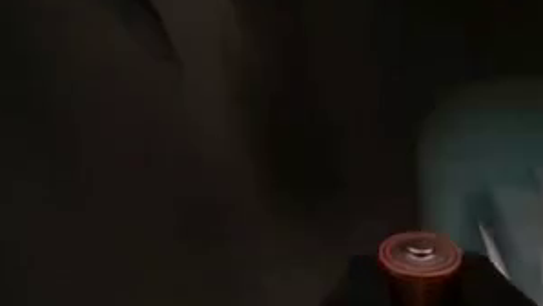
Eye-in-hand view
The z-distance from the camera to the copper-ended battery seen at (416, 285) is 0.09 m.
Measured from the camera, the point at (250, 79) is 0.33 m away.
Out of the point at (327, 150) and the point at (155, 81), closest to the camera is the point at (327, 150).
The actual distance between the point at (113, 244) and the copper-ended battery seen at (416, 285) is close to 0.25 m.
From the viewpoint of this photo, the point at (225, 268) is 0.29 m away.
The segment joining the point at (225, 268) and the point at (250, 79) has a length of 0.11 m.
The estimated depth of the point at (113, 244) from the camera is 0.31 m.
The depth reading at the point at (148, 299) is 0.29 m.
